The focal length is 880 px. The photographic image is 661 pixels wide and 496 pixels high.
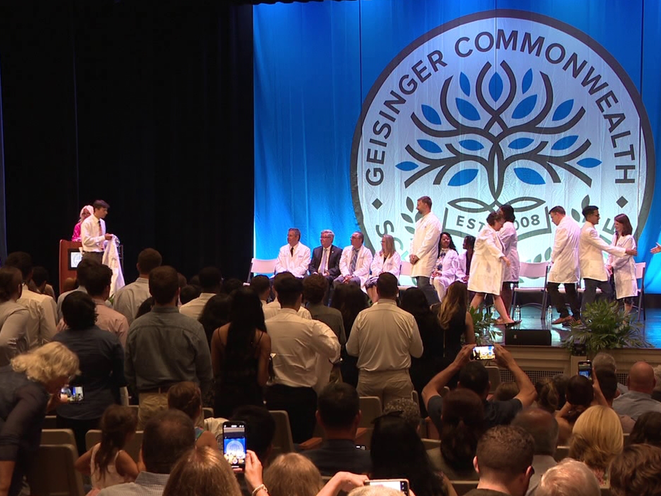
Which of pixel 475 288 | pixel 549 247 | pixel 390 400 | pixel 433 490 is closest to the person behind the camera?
pixel 433 490

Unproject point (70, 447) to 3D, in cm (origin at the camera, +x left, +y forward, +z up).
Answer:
(96, 329, -74)

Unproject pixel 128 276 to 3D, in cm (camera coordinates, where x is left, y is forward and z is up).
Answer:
(299, 1317, -42)

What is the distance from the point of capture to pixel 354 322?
17.0 feet

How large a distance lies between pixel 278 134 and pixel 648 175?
5.34 metres

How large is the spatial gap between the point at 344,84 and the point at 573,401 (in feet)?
31.2

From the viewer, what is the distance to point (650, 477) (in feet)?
7.55

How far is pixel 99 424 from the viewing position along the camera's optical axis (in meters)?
3.97

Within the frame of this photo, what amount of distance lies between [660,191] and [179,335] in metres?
9.08

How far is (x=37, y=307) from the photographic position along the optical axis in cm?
478

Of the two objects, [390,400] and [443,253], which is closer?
[390,400]

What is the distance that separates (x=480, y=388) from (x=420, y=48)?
9.34 m

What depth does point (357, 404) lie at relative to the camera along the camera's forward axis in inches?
123

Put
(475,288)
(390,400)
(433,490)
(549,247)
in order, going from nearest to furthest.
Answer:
(433,490) → (390,400) → (475,288) → (549,247)

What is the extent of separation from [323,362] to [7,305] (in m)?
1.62

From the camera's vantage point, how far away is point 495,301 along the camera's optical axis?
32.5 ft

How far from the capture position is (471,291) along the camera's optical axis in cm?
1018

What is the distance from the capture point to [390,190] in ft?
41.6

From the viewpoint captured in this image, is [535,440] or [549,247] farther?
[549,247]

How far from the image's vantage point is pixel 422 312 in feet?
17.5

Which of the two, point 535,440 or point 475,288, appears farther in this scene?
point 475,288

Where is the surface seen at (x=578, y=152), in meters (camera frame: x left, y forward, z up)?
(-3.39, 11.85, 1.31)

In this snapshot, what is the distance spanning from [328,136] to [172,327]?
910cm
